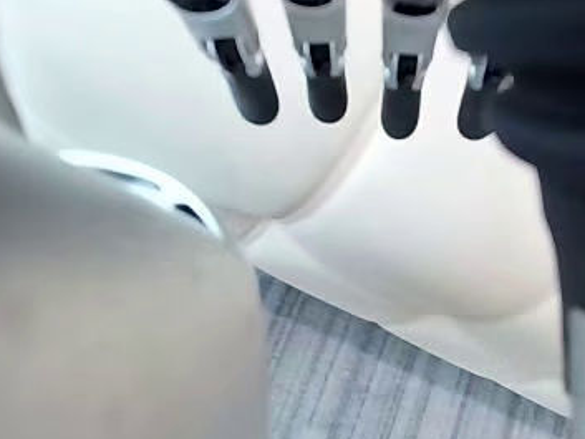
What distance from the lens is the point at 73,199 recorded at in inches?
6.85

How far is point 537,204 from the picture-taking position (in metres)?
0.323

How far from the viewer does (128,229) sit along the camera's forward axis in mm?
182

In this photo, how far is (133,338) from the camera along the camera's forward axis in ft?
0.522

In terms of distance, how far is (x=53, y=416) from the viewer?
0.443 feet

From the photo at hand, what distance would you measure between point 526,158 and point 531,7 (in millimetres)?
15

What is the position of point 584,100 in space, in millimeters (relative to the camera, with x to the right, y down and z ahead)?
(28, -12, 45)

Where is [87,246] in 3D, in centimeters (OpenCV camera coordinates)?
(-6.0, 0.8, 16.5)

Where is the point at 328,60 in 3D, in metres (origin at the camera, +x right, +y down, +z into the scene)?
(0.011, -0.047, 0.151)

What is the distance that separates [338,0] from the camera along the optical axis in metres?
0.130

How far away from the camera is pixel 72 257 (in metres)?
0.158

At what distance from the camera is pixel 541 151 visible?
50 mm

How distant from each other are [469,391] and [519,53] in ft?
2.452

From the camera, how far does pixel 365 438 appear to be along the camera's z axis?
2.132 feet
